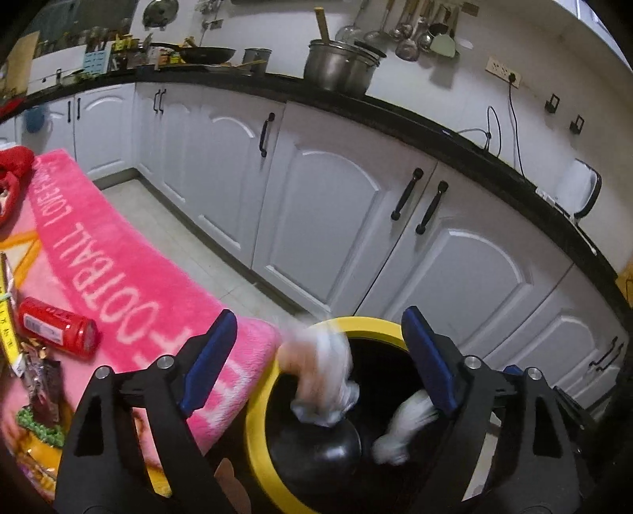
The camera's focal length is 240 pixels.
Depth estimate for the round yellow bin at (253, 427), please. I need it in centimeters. I'd estimate 16 cm.
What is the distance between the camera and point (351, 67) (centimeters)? Roughly 56 cm.
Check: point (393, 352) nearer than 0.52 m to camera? yes
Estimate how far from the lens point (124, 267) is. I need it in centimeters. Estimated at 19 cm.
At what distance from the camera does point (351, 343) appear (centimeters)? I'd say 30 cm.
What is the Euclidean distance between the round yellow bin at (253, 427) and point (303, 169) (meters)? It's about 0.56 m.
